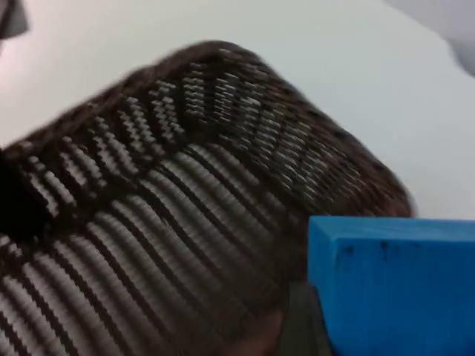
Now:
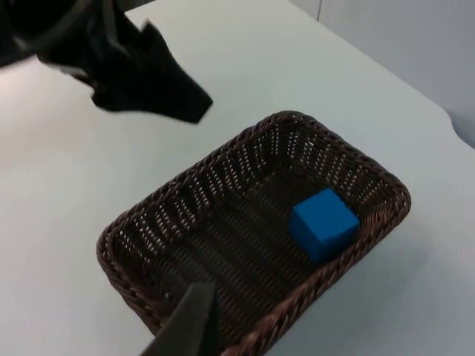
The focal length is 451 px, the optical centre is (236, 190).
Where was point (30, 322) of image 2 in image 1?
out of view
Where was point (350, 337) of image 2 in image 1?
hidden
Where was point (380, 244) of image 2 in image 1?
hidden
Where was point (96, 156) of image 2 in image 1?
hidden
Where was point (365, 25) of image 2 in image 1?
out of view
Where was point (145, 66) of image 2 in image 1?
moved
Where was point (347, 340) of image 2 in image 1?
hidden
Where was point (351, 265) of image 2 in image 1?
hidden
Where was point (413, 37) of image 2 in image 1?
out of view
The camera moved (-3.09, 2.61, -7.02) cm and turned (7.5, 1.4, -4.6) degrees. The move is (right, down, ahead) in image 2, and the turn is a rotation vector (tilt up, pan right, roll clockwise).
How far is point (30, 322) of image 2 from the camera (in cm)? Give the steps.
Match in image 1: out of view, so can't triangulate
Depth ~ 46.0 cm
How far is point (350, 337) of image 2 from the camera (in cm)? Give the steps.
Match in image 1: hidden, so can't triangulate
Depth ~ 45.6 cm
